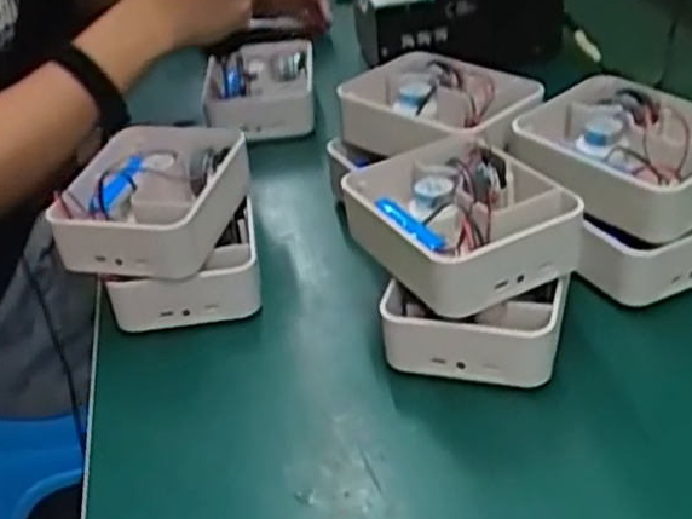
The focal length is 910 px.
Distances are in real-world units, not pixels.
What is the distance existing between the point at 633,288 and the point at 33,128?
0.486 meters

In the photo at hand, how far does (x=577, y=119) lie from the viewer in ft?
2.093

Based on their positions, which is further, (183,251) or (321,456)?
(183,251)

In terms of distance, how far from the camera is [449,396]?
0.532m

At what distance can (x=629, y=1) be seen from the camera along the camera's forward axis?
2.864ft

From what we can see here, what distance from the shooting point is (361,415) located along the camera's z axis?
20.59 inches

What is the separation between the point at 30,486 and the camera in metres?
0.987

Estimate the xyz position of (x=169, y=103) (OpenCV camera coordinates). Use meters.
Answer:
(-0.155, -0.137, 0.798)

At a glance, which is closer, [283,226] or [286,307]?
[286,307]

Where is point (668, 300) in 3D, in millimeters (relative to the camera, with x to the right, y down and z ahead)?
(201, 26, 580)

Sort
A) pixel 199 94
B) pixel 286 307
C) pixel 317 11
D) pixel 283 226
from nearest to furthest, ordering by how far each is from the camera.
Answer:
pixel 286 307 → pixel 283 226 → pixel 199 94 → pixel 317 11

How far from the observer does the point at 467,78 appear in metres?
0.683

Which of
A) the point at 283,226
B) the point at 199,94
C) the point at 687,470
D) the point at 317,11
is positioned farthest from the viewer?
the point at 317,11

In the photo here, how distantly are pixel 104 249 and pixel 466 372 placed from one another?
9.22 inches

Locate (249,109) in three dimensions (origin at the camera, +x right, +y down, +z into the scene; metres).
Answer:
(-0.088, -0.138, 0.835)

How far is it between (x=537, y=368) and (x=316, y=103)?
42.7 cm

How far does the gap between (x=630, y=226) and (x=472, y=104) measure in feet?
0.482

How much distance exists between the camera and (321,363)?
0.564 metres

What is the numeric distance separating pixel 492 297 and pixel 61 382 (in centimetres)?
57.3

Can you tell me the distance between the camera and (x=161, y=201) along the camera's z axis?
22.34 inches

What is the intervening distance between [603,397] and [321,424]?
159mm

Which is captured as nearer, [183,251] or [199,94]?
[183,251]

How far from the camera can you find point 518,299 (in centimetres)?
51.8
